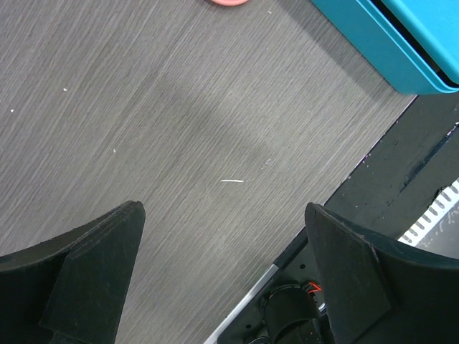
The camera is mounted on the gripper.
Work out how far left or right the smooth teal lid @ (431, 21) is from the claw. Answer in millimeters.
157 right
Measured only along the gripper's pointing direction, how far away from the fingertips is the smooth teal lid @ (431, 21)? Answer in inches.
5.5
